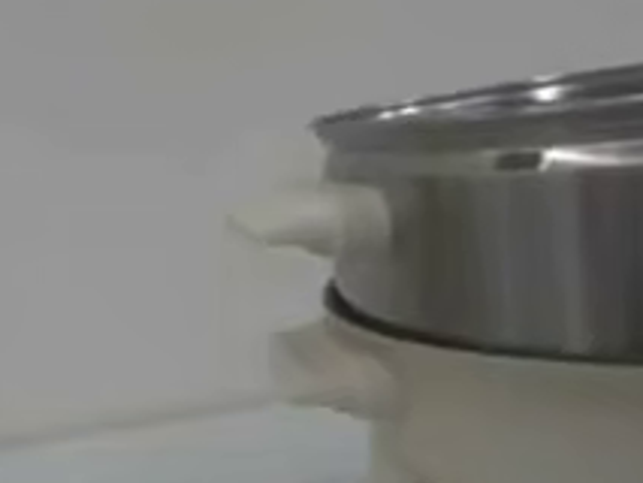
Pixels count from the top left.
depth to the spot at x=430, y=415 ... 36.1cm
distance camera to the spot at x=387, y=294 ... 36.7cm
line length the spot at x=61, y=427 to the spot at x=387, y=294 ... 42.0cm
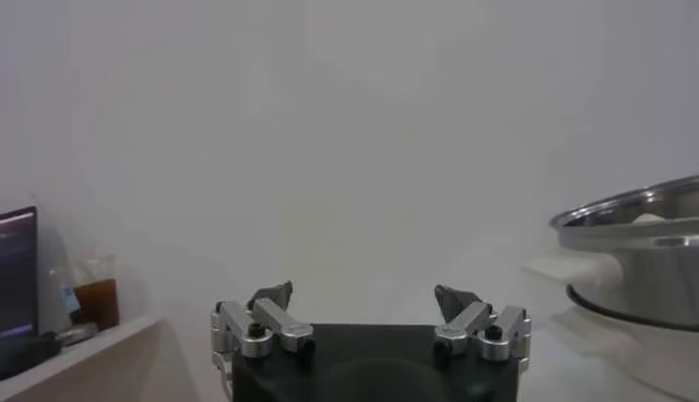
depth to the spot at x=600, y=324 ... 29.7cm
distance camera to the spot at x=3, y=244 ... 63.0cm
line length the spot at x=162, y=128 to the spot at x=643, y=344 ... 72.0cm
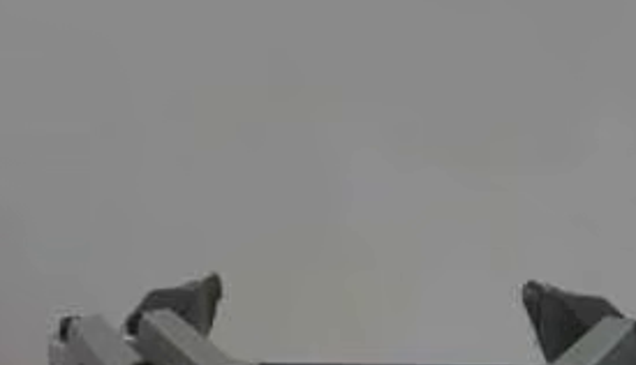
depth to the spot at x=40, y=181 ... 64.9cm
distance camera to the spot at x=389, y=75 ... 62.5cm
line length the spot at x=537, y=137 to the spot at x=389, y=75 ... 13.4cm
